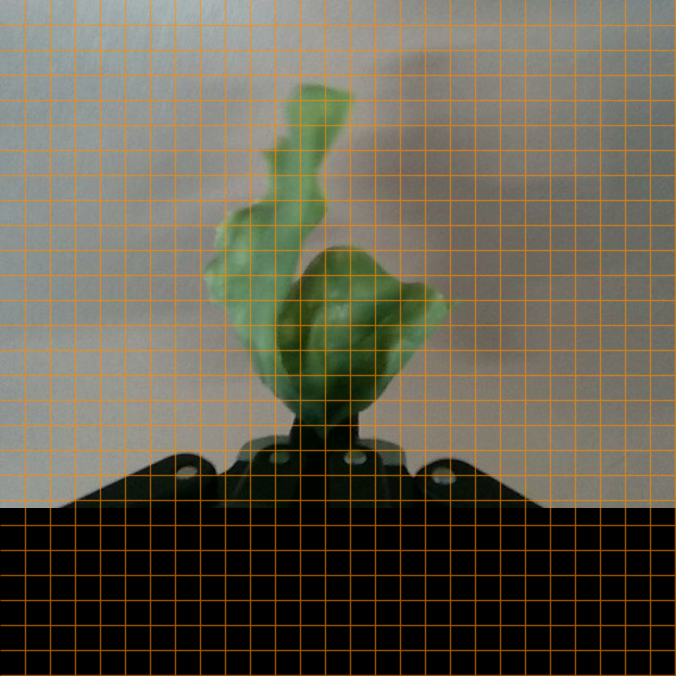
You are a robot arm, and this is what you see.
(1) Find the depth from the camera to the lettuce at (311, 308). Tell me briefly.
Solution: That's 5.2 inches.
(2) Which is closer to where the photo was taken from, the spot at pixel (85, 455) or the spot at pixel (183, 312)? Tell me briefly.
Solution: The spot at pixel (183, 312) is in front.
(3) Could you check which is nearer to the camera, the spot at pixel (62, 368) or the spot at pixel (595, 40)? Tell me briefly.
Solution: Closer: the spot at pixel (595, 40)
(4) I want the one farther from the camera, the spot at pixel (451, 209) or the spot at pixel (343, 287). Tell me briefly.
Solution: The spot at pixel (451, 209) is the more distant one.
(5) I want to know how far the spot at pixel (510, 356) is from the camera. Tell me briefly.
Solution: Approximately 10.1 inches.
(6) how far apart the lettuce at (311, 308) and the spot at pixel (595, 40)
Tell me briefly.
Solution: That's roughly 5.8 inches.
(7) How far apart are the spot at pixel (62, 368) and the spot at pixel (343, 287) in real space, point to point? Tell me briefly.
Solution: It's about 8.6 inches.
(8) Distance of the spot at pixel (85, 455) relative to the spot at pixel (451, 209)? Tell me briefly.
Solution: ~10.0 inches
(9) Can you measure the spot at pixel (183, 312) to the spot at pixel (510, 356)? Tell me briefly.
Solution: Around 6.3 inches.
